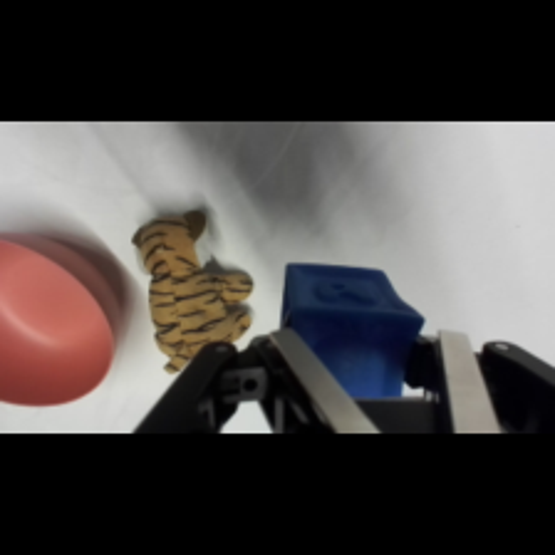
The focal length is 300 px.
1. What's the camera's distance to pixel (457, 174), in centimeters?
27.2 centimeters
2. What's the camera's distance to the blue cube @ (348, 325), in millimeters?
123 millimeters
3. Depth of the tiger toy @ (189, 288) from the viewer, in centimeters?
24.5 centimeters
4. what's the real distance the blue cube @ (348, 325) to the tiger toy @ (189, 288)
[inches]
6.3 inches
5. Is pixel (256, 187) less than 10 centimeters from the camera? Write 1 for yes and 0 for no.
0
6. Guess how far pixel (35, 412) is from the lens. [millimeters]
373 millimeters
